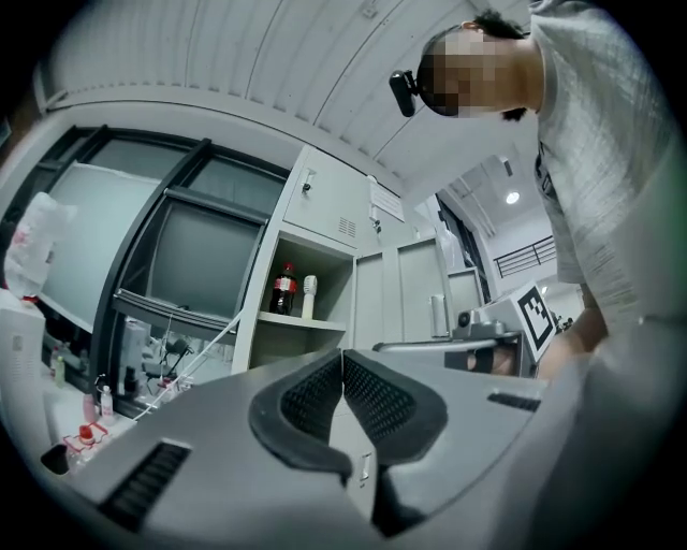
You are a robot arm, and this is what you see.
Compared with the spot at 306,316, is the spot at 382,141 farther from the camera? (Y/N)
Y.
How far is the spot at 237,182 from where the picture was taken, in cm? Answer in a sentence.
The distance from the camera to the spot at 237,182 is 130.1 centimeters.
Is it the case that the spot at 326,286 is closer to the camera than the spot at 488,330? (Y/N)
N.
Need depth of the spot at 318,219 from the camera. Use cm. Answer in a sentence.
In camera coordinates, the spot at 318,219 has a depth of 49.1 centimeters.
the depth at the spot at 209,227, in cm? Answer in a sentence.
The range from the camera to the spot at 209,227 is 100.9 centimeters.
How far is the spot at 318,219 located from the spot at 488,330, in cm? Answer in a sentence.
Measured point to point, the spot at 318,219 and the spot at 488,330 are 48.7 centimeters apart.
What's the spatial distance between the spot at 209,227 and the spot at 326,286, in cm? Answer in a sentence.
As the crow flies, the spot at 209,227 to the spot at 326,286 is 107.6 centimeters.
